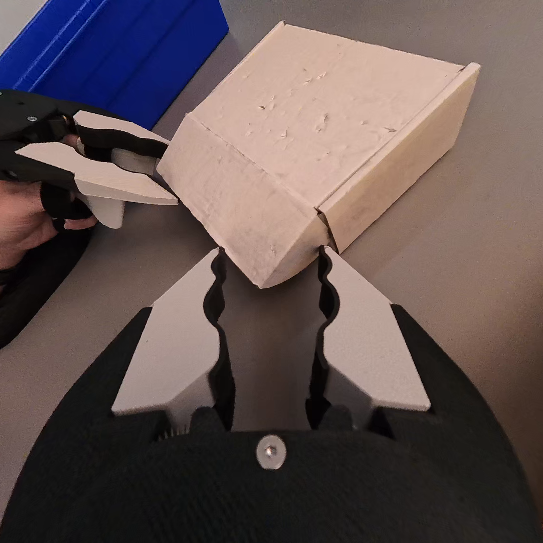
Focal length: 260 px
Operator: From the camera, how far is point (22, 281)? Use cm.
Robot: 28.8cm
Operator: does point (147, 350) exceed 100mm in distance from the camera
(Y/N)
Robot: N
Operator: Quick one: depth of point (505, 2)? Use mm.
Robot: 193mm
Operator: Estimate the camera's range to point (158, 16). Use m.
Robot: 0.278m
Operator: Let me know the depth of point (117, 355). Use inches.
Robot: 3.0in
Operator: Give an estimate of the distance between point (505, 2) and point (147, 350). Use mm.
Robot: 331mm
